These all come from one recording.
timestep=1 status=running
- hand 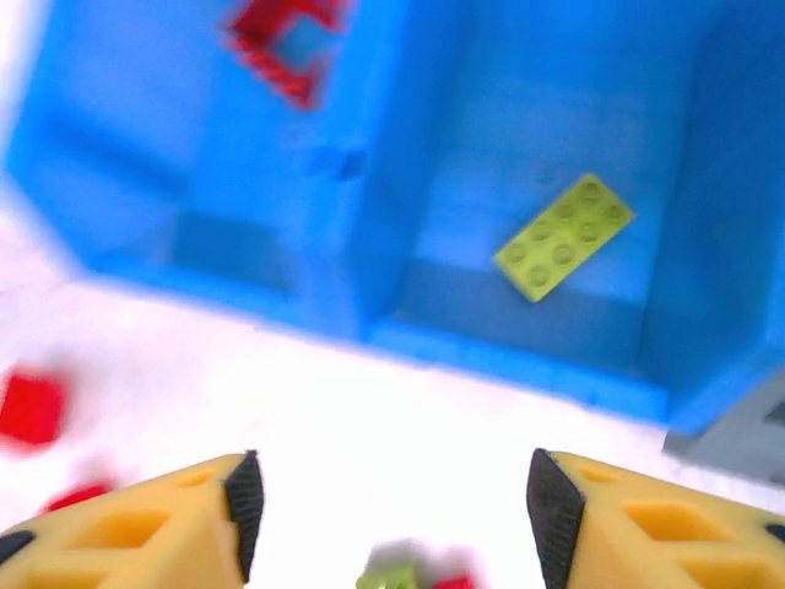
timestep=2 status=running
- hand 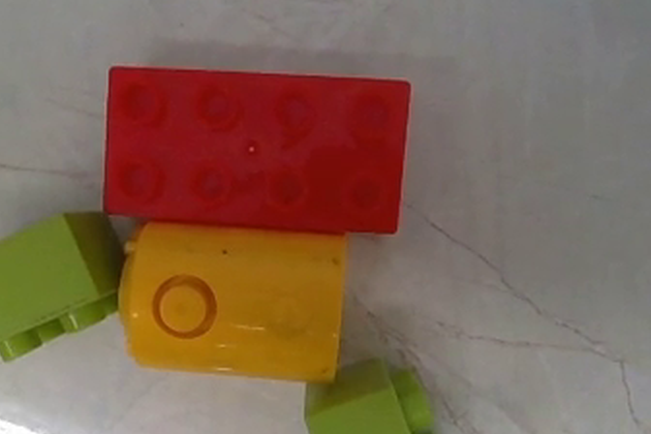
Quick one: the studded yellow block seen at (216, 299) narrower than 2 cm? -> no
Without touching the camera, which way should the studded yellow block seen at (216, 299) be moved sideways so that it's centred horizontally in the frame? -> right
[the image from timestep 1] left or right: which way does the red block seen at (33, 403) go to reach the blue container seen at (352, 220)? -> right
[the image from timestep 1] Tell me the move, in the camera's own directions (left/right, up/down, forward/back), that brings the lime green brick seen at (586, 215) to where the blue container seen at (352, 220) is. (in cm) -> left: 11.1 cm, down: 1.3 cm, back: 6.3 cm
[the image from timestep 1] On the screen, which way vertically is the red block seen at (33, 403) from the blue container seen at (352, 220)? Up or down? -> down
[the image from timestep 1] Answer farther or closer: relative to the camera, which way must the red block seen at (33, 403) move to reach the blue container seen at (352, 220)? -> closer
